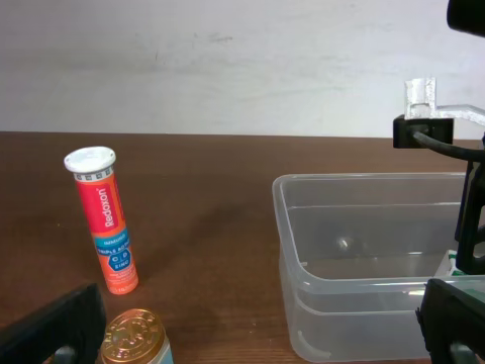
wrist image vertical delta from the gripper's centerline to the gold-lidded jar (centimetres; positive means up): -11.0
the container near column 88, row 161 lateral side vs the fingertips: left
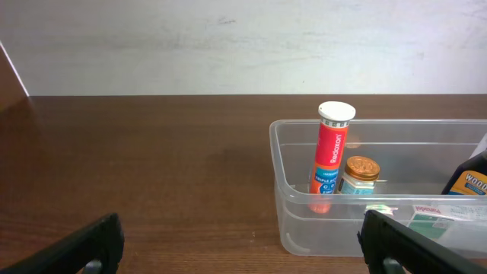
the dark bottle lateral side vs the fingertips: right
